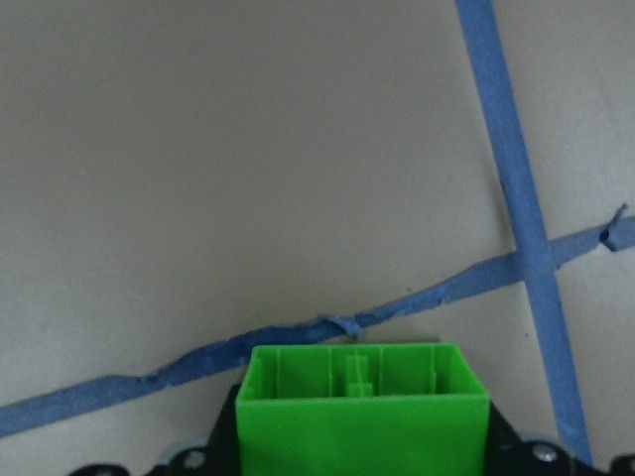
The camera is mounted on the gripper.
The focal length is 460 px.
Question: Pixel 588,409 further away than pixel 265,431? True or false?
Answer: true

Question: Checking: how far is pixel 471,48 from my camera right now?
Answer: about 13.2 cm

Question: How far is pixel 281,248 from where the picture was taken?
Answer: about 14.1 cm

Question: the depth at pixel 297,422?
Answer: about 11.1 cm

